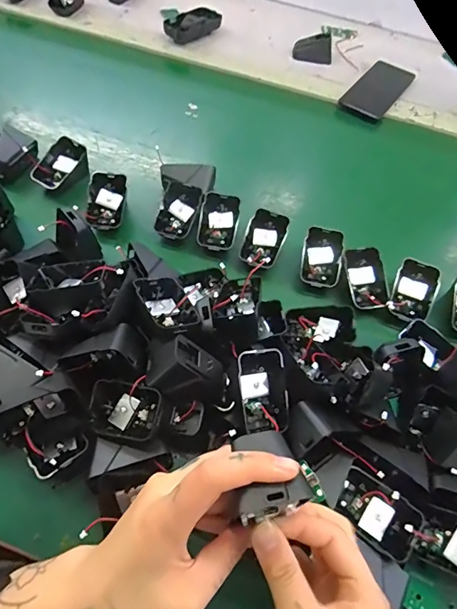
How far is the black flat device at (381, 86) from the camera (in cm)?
69.3
